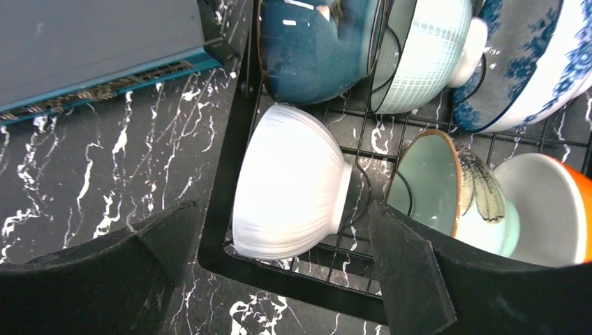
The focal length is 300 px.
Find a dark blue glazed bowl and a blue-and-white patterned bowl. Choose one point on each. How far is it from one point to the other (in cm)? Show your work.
Dark blue glazed bowl: at (317, 49), depth ≈ 19.0 cm
Blue-and-white patterned bowl: at (539, 45), depth ≈ 16.9 cm
Difference across the image ≈ 12.4 cm
Depth difference = 19.0 - 16.9 = 2.1 cm
Distance = √(difference across the image² + depth difference²) = √(12.4² + 2.1²) = 12.6 cm
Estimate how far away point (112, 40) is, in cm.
30.4
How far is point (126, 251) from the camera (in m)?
0.087
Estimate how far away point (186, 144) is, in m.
0.332
